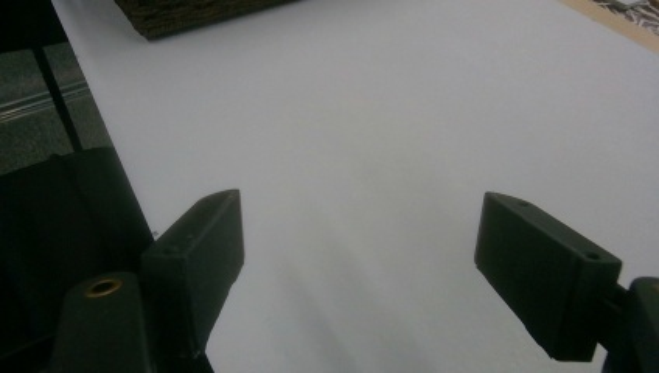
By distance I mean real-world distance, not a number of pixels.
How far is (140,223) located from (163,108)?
0.318 ft

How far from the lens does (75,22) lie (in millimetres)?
315

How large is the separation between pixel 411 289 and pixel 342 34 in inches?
9.97

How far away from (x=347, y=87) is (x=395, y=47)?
0.079 metres

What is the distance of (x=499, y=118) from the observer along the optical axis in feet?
0.917

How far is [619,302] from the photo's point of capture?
0.067 m

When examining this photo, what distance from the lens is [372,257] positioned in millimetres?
204

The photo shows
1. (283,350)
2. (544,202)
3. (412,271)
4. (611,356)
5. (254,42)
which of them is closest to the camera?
(611,356)

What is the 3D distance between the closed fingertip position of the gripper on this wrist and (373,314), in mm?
98

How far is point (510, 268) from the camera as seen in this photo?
0.282ft

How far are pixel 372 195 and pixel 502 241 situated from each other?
141mm

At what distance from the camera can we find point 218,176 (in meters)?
0.229

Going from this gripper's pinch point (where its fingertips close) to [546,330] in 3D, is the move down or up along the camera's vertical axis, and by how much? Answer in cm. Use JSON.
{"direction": "down", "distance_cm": 2.5}

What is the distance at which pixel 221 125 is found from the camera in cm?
25.5

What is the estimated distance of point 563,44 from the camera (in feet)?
1.143

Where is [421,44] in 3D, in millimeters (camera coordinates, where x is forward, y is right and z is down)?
(333, 92, -140)

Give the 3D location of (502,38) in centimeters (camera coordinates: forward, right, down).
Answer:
(34.9, 18.1, -15.4)

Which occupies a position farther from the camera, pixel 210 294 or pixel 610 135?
pixel 610 135

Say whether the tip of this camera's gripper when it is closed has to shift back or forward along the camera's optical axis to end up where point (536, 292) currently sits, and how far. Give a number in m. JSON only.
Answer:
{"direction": "back", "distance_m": 0.035}

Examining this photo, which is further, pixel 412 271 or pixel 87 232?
pixel 87 232

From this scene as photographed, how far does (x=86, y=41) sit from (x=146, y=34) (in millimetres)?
54

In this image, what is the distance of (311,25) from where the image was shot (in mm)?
339

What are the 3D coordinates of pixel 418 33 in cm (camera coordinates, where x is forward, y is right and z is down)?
(34.3, 9.2, -15.6)

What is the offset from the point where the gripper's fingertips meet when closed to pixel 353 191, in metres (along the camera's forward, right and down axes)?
(0.117, 0.008, -0.003)

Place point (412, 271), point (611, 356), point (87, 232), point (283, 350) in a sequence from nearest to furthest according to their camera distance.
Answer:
point (611, 356) < point (283, 350) < point (412, 271) < point (87, 232)

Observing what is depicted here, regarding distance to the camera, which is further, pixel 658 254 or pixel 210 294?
pixel 658 254
